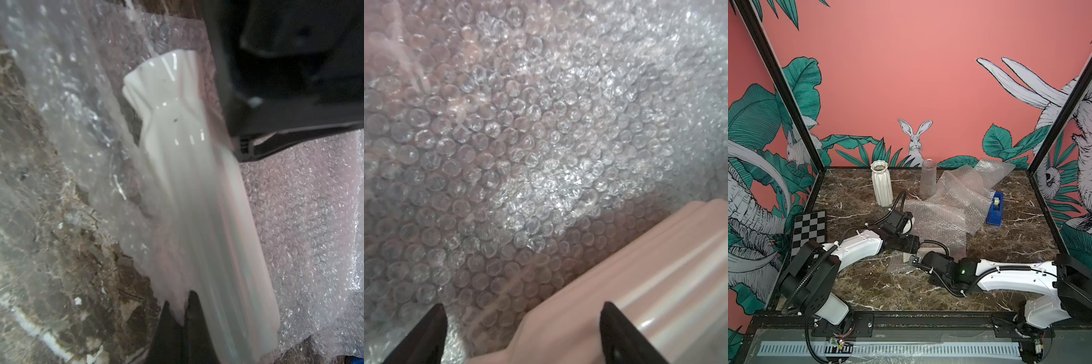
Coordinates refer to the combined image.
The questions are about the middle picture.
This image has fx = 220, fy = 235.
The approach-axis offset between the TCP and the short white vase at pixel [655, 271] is 0.8 in.
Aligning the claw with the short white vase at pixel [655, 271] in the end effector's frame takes 2.7 in right and 0.1 in up.
